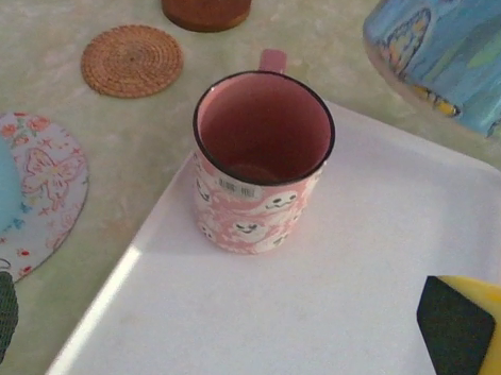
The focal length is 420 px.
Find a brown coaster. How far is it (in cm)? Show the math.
Pixel: (131, 62)
Endpoints: (81, 61), (182, 61)
Apparent span = 182 - 81 = 101 px
True span ~ 10.6 cm
Distance from the camera = focal length * true span / apparent span = 420 * 10.6 / 101 = 44.1 cm
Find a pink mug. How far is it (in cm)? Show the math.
Pixel: (264, 128)
Endpoints: (264, 51), (264, 251)
Apparent span = 251 - 51 = 200 px
True span ~ 14.7 cm
Distance from the camera = focal length * true span / apparent span = 420 * 14.7 / 200 = 30.9 cm
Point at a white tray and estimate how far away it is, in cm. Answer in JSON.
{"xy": [313, 314], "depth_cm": 30.3}
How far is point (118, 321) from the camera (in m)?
0.295
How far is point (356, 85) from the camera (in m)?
0.439
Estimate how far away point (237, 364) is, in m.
0.282
